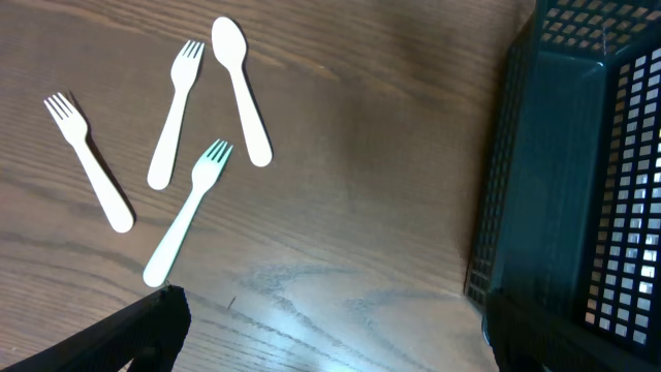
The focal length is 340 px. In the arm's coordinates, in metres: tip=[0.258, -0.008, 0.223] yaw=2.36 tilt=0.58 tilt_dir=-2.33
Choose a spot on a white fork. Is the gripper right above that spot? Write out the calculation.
White fork: pixel (69, 120)
Where the gripper would land: (334, 250)
Gap right in the image ≈ -0.278 m
Gap up in the image ≈ 0.131 m
Image right, in the arm's axes = (cos(yaw), sin(yaw)) = (cos(2.36), sin(2.36)) = (-0.710, 0.704)
Image up, in the arm's axes = (-sin(yaw), cos(yaw)) = (-0.704, -0.710)
Move = gap right * image right + gap up * image up = -0.278 * (-0.710, 0.704) + 0.131 * (-0.704, -0.710) = (0.105, -0.289) m
New position = tip + move = (0.258, -0.008) + (0.105, -0.289) = (0.363, -0.297) m
Length of the move = sqrt(0.105^2 + (-0.289)^2) = 0.307 m
Lined up (within 0.02 m)? 0.307 >= 0.02, so no
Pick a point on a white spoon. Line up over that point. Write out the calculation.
White spoon: pixel (228, 40)
Where the gripper would land: (334, 250)
Gap right in the image ≈ -0.112 m
Gap up in the image ≈ 0.215 m
Image right, in the arm's axes = (cos(yaw), sin(yaw)) = (cos(2.36), sin(2.36)) = (-0.710, 0.704)
Image up, in the arm's axes = (-sin(yaw), cos(yaw)) = (-0.704, -0.710)
Move = gap right * image right + gap up * image up = -0.112 * (-0.710, 0.704) + 0.215 * (-0.704, -0.710) = (-0.072, -0.231) m
New position = tip + move = (0.258, -0.008) + (-0.072, -0.231) = (0.186, -0.239) m
Length of the move = sqrt((-0.072)^2 + (-0.231)^2) = 0.242 m
Lined up already (within 0.02 m)? 0.242 >= 0.02, so no
